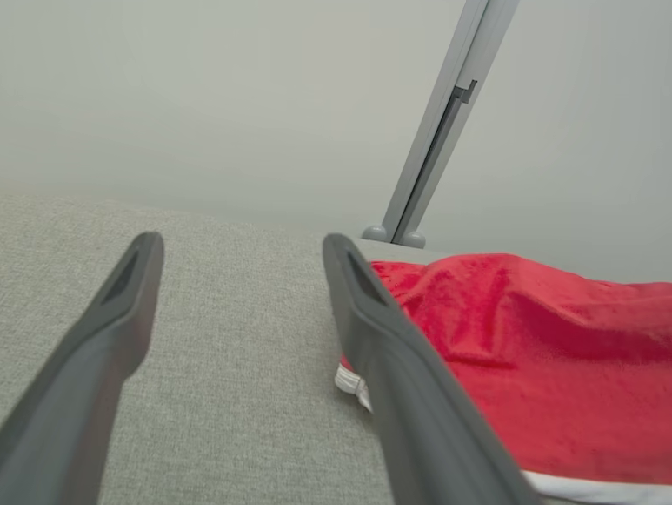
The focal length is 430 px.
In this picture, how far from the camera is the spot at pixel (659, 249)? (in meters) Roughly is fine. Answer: 0.86 m.
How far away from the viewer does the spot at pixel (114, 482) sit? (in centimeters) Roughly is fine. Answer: 18 cm.
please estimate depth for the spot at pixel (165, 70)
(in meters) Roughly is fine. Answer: 0.56 m.
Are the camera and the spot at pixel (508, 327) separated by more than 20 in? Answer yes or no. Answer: No.
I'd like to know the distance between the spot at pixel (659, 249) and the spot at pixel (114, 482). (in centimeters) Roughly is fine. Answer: 97 cm.
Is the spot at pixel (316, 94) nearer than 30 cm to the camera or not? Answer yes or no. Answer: No.
